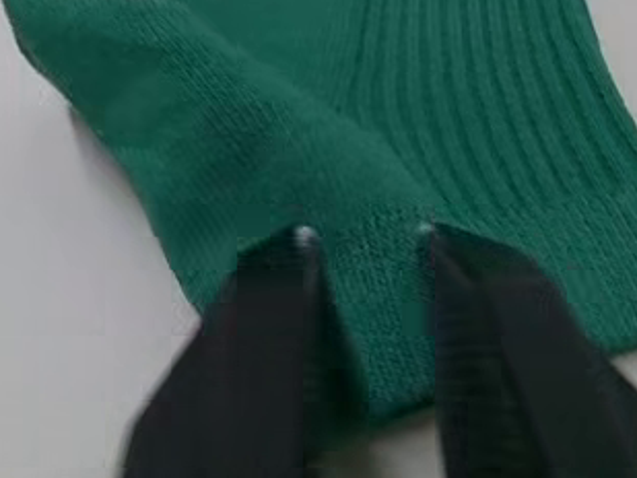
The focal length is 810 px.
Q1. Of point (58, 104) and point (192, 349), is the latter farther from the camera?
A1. no

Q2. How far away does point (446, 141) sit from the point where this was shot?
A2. about 0.126 m

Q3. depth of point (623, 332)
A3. about 0.111 m

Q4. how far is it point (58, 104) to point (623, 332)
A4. about 0.092 m

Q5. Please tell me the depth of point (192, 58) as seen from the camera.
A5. about 0.113 m

